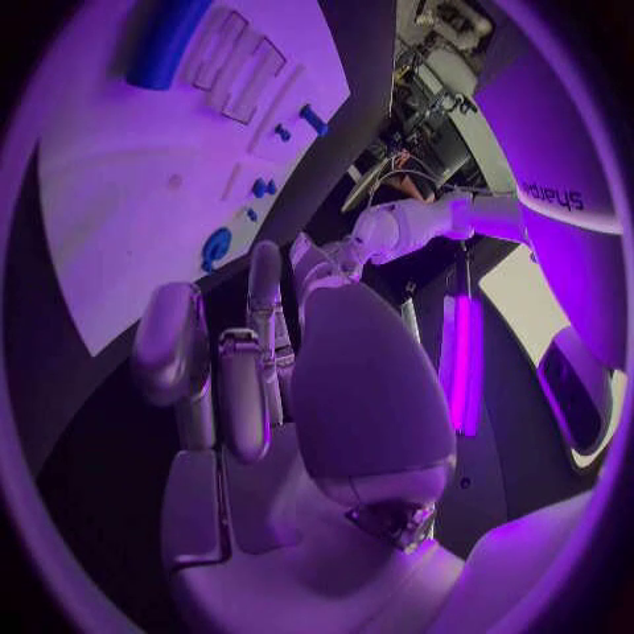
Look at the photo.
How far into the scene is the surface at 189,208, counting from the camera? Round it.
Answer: About 17 centimeters.
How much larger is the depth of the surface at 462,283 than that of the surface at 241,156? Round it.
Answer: About 28 centimeters.
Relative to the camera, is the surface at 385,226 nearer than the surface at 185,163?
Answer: No.
